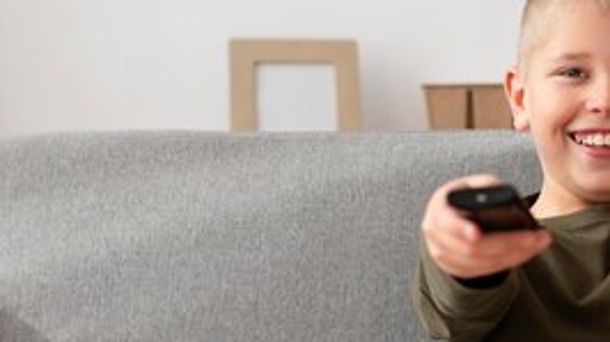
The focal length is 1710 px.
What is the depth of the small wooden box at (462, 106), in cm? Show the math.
Edge pixels: (425, 107), (509, 106)
True span: about 14.3 cm
Span in pixels = sqrt((509 - 425)^2 + (107 - 106)^2) = 84 px
Depth = focal length * true span / span in pixels = 1710 * 14.3 / 84 = 291.1 cm
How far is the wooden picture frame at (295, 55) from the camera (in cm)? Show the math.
Edge pixels: (229, 84), (361, 84)
True span: about 23.7 cm
Span in pixels = 361 - 229 = 132 px
Depth = focal length * true span / span in pixels = 1710 * 23.7 / 132 = 307.0 cm
